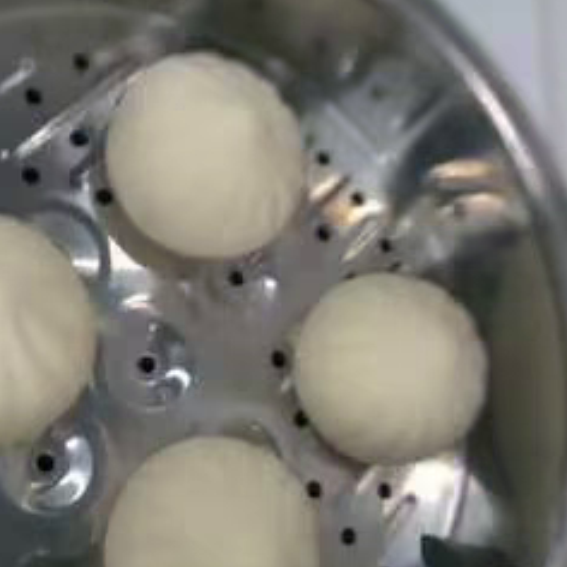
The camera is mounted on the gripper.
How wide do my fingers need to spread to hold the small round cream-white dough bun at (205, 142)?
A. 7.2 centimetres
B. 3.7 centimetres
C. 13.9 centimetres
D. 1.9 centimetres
A.
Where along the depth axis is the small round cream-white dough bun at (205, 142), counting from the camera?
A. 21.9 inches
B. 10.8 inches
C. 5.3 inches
B.
